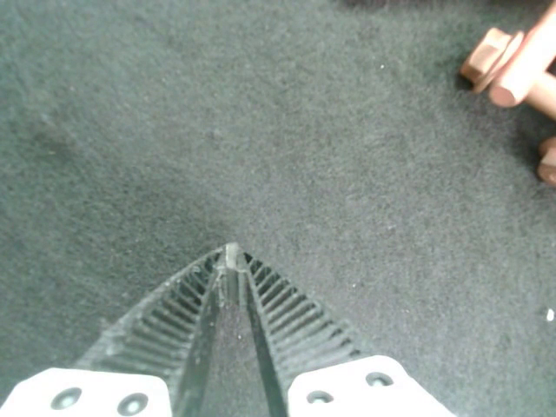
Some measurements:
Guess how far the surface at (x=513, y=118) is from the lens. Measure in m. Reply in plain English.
Seen from the camera, the surface at (x=513, y=118) lies at a depth of 0.127 meters.

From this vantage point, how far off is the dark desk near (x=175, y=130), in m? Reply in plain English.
In this image, the depth of the dark desk near (x=175, y=130) is roughly 0.115 meters.

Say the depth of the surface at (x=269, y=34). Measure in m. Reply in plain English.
The distance from the camera to the surface at (x=269, y=34) is 0.119 meters.

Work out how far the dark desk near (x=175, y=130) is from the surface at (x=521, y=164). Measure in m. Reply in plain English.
Measured in 3D, the distance from the dark desk near (x=175, y=130) to the surface at (x=521, y=164) is 0.110 meters.

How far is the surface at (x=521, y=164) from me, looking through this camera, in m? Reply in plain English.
Seen from the camera, the surface at (x=521, y=164) lies at a depth of 0.128 meters.

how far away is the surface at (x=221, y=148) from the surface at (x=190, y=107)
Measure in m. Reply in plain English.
The distance separating the surface at (x=190, y=107) and the surface at (x=221, y=148) is roughly 0.015 meters.

